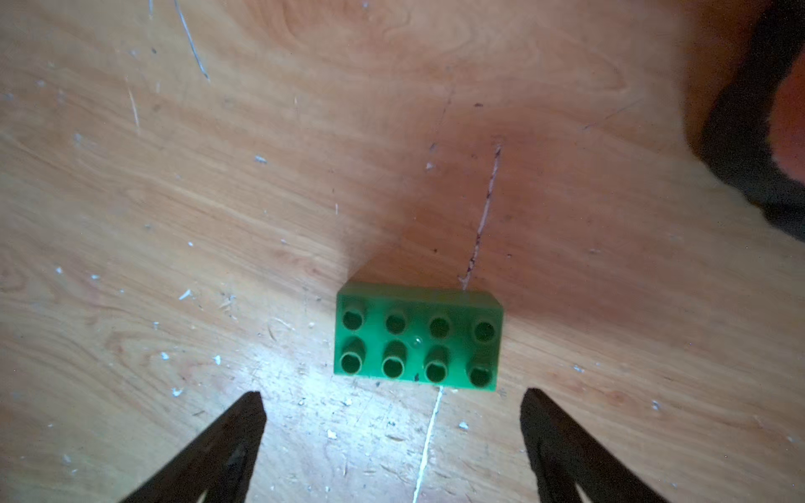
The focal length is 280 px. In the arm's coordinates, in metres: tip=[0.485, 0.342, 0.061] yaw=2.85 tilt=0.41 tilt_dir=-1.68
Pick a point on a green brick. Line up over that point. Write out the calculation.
Green brick: at (423, 336)
Spot straight below the gripper: (399, 385)
Error right in the picture ≈ 0.008 m
Error up in the picture ≈ 0.017 m
Picture right, in the arm's axes = (cos(yaw), sin(yaw)) = (cos(2.85), sin(2.85)) = (-0.958, 0.287)
Picture up, in the arm's axes = (-sin(yaw), cos(yaw)) = (-0.287, -0.958)
Move = error right × picture right + error up × picture up = 0.008 × (-0.958, 0.287) + 0.017 × (-0.287, -0.958) = (-0.013, -0.014) m
Target = tip + move = (0.485, 0.342) + (-0.013, -0.014) = (0.472, 0.328) m
Distance to move = √((-0.013)² + (-0.014)²) = 0.019 m
Lined up to begin with (within 0.02 m)? 0.019 < 0.02, so yes
